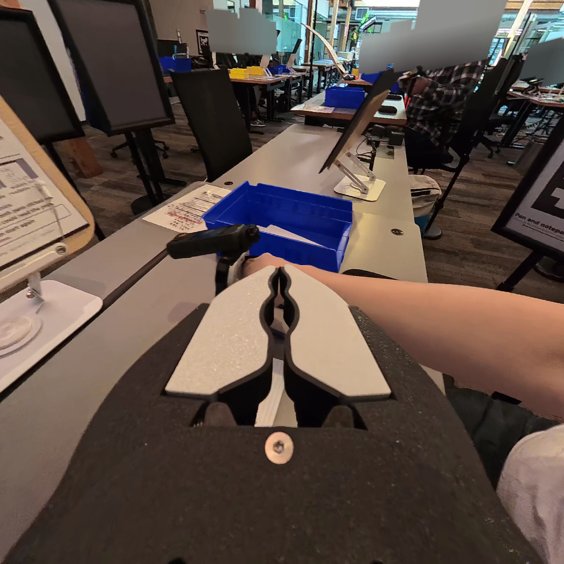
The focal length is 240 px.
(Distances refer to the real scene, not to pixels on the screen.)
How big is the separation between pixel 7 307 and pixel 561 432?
35.96 inches

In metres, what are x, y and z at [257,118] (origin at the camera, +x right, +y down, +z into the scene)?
(-0.468, -3.078, 4.464)

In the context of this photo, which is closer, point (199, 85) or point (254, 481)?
point (254, 481)

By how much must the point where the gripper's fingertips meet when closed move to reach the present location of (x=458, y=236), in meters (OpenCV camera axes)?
(1.470, -0.370, 1.827)

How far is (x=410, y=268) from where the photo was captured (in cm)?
55.3

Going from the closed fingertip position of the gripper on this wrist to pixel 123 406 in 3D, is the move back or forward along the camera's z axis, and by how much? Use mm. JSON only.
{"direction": "back", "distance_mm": 85}

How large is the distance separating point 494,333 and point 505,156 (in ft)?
16.369

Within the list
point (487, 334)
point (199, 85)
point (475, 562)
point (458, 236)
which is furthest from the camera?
point (458, 236)

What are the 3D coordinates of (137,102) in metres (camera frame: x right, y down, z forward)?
(-0.463, -0.575, 0.757)

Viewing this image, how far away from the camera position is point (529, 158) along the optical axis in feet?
9.891

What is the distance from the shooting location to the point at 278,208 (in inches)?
24.90

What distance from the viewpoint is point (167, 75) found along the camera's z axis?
2.060 m

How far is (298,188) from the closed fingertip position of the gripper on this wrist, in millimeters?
846

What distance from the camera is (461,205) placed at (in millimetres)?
2365

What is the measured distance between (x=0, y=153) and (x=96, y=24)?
632mm

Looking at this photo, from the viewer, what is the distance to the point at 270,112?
4.658m

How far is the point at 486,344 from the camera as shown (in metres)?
0.236

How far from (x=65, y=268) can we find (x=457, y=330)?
2.270 feet

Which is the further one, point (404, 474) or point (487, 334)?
point (487, 334)

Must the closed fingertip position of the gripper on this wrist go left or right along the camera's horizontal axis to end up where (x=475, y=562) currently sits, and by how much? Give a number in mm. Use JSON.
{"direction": "right", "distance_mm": 31}

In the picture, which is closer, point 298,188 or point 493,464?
point 493,464

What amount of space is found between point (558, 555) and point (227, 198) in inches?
28.16

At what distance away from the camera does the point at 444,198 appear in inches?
69.70

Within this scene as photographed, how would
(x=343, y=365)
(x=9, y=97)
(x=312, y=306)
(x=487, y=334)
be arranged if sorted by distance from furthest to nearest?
(x=9, y=97) → (x=487, y=334) → (x=312, y=306) → (x=343, y=365)

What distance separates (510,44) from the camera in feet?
13.108

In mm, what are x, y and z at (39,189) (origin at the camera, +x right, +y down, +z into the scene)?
(-327, -125, 319)

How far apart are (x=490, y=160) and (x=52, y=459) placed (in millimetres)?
4934
